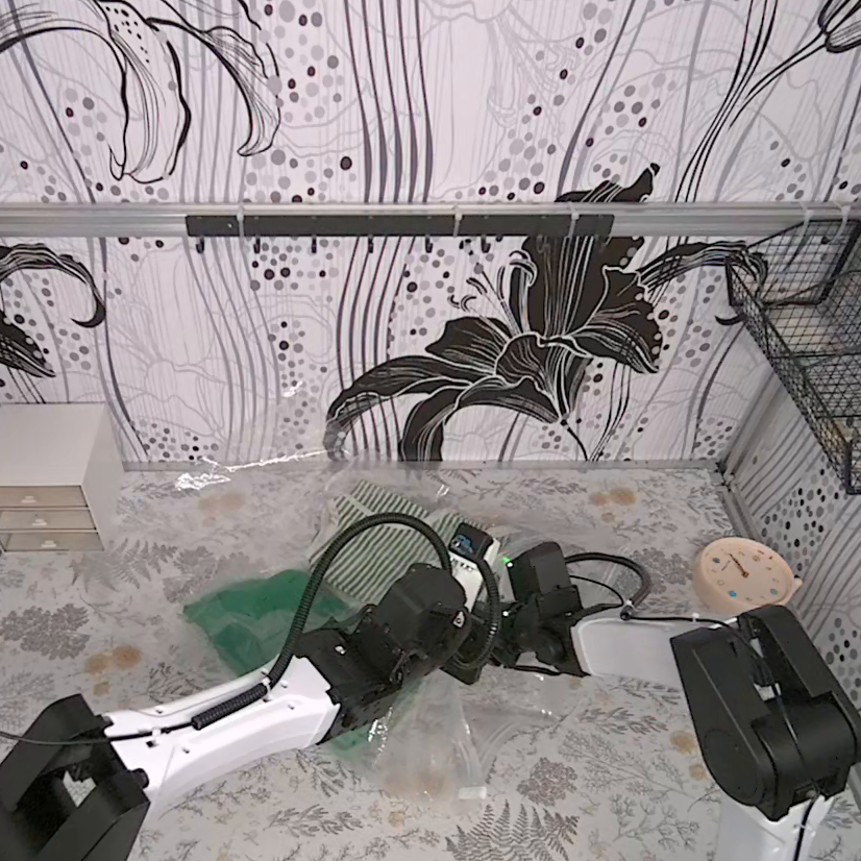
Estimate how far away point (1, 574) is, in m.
1.102
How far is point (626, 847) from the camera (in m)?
0.854
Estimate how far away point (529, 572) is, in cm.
83.4
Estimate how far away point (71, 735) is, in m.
0.466
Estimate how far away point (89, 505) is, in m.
1.043
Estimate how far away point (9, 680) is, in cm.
99.4
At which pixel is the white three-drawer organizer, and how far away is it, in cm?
(45, 476), 102.5 cm
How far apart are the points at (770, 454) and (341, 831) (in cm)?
87.7
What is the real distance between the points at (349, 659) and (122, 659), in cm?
49.4
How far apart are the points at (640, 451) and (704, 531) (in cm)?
17.5
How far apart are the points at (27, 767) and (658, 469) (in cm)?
108.2
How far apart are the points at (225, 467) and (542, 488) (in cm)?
50.4
